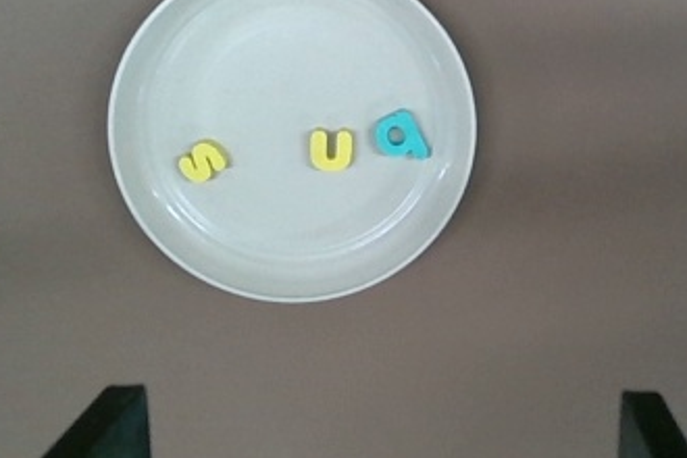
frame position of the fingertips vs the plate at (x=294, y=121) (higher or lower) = lower
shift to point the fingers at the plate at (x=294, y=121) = 7 cm to the left, 2 cm up
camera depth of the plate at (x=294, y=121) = 46 cm
